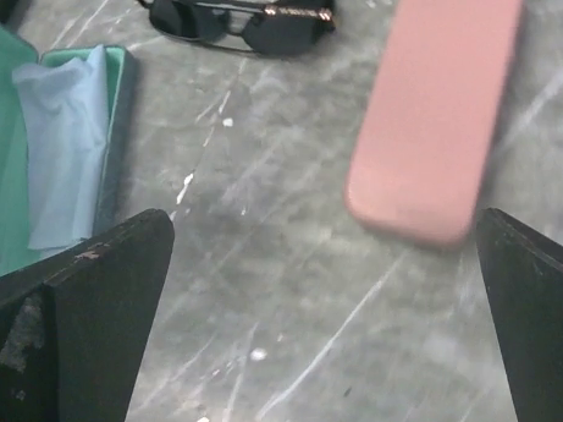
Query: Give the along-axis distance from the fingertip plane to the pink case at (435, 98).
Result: That'd be 12.5 cm.
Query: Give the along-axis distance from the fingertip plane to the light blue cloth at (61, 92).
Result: That'd be 17.7 cm.
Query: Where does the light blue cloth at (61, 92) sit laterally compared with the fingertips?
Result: 18.2 cm left or so.
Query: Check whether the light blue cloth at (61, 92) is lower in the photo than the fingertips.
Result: No.
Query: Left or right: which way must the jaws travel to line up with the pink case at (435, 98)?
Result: Confirmed: right.
